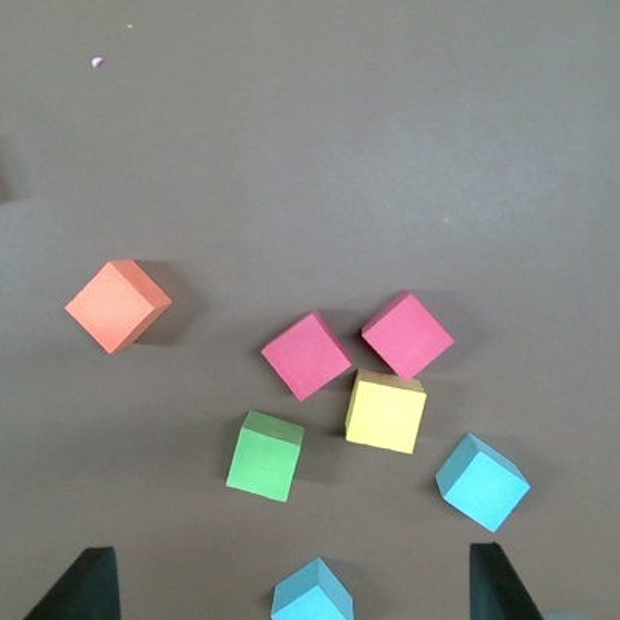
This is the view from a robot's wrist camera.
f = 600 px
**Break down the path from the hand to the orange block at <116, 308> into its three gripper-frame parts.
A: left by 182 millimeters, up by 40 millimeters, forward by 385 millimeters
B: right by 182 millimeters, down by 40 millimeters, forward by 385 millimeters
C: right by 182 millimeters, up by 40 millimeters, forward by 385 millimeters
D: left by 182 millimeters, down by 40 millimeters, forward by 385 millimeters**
A: left by 182 millimeters, up by 40 millimeters, forward by 385 millimeters

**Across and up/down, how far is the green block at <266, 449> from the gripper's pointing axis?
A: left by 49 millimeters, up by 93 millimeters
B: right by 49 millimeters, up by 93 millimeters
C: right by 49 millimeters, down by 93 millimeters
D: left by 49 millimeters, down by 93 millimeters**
D: left by 49 millimeters, down by 93 millimeters

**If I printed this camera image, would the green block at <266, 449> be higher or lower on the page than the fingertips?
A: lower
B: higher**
B: higher

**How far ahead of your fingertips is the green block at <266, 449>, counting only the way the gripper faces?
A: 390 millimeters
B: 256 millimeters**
A: 390 millimeters

